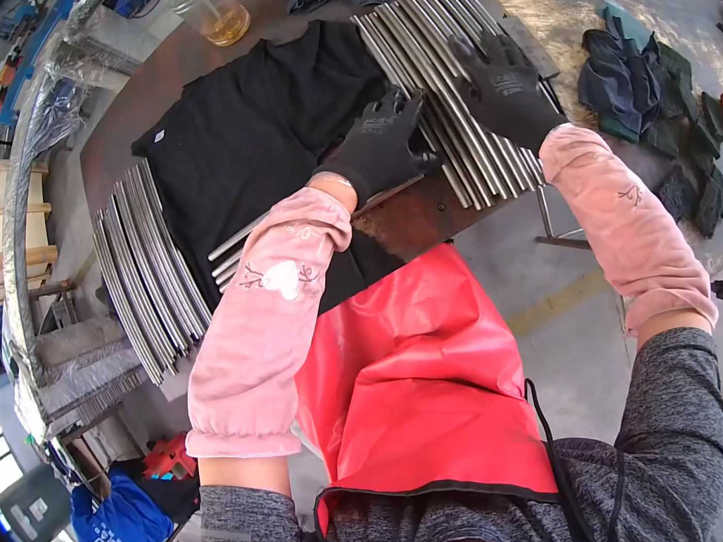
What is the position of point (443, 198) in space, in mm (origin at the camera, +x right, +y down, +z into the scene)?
(106, -95, 397)

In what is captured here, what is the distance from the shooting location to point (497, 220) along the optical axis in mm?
1013

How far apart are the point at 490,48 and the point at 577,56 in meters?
0.176

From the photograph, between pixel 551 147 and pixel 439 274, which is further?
pixel 439 274

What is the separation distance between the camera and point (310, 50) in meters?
0.391

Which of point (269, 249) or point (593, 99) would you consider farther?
point (593, 99)

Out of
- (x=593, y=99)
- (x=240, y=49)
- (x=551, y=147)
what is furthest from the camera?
(x=240, y=49)

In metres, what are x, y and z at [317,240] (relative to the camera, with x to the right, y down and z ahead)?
(-0.038, -0.026, 0.274)

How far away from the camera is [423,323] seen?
504mm

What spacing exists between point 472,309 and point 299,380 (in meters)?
0.305

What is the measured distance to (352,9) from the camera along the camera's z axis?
14.64 inches

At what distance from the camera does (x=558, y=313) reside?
3.363ft

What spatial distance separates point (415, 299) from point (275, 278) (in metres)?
0.309

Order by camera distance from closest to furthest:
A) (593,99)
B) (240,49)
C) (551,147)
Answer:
1. (551,147)
2. (593,99)
3. (240,49)

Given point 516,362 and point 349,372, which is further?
point 349,372

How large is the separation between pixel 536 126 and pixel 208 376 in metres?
0.396

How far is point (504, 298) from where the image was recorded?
106.9 cm

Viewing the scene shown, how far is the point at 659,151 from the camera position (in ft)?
0.973

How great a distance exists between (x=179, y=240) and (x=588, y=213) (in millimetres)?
602

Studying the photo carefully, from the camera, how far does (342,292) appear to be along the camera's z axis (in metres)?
0.441

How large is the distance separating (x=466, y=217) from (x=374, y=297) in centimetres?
23.0

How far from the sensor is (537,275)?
1.016 m

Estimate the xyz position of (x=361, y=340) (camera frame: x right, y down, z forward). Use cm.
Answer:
(-0.1, 12.4, 56.0)
